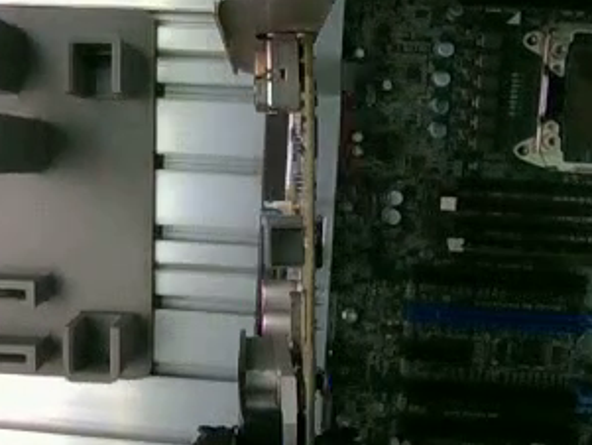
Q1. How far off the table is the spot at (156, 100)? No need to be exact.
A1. ~0 cm

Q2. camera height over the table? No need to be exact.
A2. ~43 cm

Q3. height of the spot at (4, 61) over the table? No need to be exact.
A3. ~3 cm

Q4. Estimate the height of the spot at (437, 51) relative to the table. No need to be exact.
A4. ~2 cm

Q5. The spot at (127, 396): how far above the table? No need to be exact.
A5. ~0 cm

